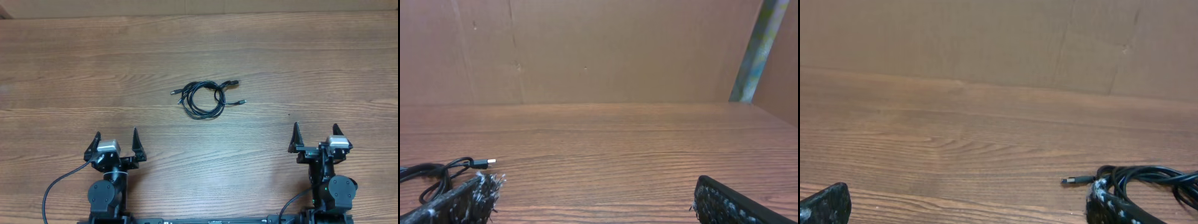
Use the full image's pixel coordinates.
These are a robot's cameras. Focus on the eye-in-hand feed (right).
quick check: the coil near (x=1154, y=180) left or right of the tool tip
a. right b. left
a
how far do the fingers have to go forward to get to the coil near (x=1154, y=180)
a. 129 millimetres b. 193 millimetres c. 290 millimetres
b
